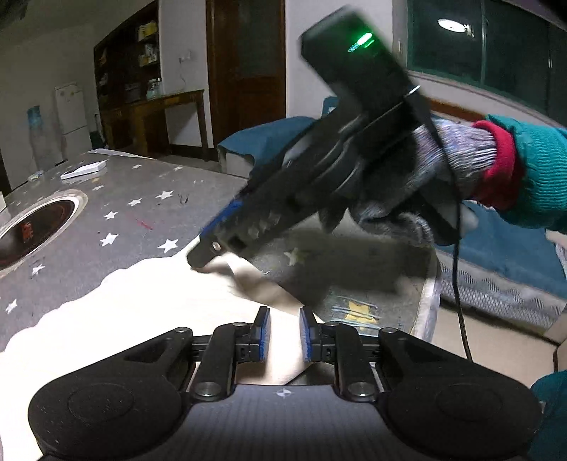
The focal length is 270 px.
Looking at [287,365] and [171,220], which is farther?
[171,220]

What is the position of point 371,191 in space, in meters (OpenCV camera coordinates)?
(0.054, -0.036, 0.153)

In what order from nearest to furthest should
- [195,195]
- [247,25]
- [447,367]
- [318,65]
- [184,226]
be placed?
[447,367], [318,65], [184,226], [195,195], [247,25]

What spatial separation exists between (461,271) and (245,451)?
1.051 metres

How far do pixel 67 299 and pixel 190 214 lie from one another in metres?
0.187

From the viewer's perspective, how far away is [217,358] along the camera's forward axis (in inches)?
3.00

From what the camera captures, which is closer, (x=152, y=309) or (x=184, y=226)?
(x=152, y=309)

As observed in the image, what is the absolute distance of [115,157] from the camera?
0.619m

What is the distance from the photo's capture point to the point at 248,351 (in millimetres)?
99

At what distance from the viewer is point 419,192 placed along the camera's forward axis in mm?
154

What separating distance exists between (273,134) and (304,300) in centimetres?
120.8

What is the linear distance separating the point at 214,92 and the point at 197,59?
434 millimetres

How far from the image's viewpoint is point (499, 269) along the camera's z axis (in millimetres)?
747

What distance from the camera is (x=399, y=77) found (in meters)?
0.093

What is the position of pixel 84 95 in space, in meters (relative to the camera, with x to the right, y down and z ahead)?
(-3.397, -2.615, 2.894)

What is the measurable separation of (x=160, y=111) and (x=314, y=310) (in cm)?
322.6

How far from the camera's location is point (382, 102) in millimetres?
103

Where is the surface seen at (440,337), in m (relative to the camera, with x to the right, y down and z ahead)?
(0.631, 0.356, 0.892)

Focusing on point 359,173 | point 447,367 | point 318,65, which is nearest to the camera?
point 447,367

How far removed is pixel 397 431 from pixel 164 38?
3.329 meters

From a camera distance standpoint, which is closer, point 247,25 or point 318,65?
point 318,65

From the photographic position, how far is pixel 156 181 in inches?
16.73

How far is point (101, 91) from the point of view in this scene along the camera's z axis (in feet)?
10.234
